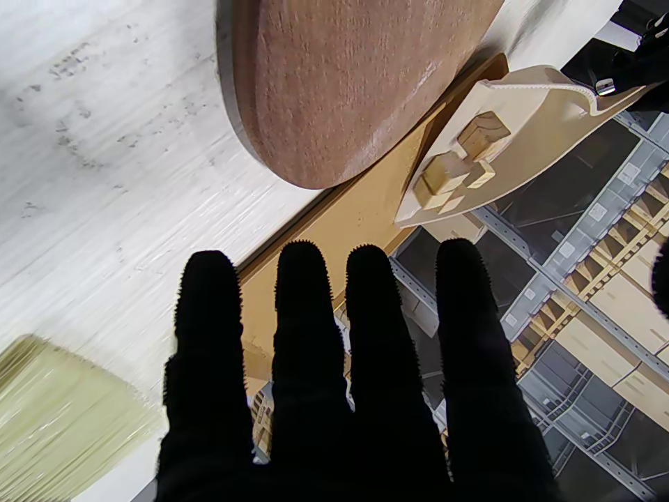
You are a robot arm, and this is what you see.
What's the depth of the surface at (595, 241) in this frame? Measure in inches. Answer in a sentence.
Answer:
The surface at (595, 241) sits 22.4 in from the camera.
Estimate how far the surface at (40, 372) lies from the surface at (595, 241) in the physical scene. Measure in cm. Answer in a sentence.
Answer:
The distance separating the surface at (595, 241) and the surface at (40, 372) is roughly 66.0 cm.
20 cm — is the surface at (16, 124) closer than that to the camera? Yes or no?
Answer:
yes
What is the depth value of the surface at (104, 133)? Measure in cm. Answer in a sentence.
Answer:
The surface at (104, 133) is at a depth of 12.5 cm.
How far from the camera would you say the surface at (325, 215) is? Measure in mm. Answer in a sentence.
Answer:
The surface at (325, 215) is at a depth of 300 mm.
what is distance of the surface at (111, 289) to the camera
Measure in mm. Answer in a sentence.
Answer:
Measured from the camera, the surface at (111, 289) is 177 mm away.
